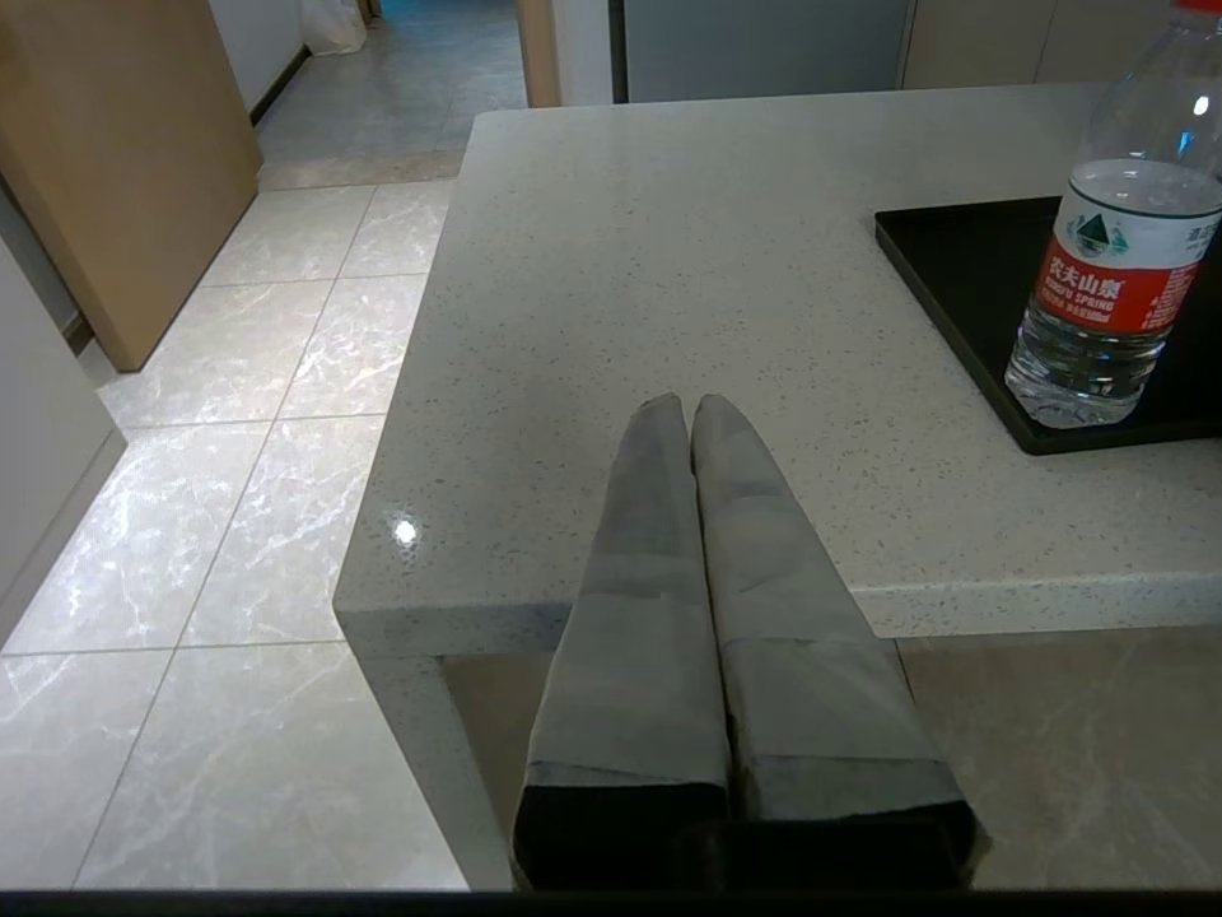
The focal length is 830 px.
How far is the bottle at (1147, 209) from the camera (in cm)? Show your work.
True size ≈ 6.8 cm
Opposite edges: (1069, 176), (1213, 238)
Size in the image = sqrt((1213 - 1069)^2 + (238 - 176)^2) = 157 px
Distance = focal length * true size / size in the image = 830 * 6.8 / 157 = 35.9 cm
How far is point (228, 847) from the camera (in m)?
1.170
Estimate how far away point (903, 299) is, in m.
0.559
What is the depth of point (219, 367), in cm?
207.0
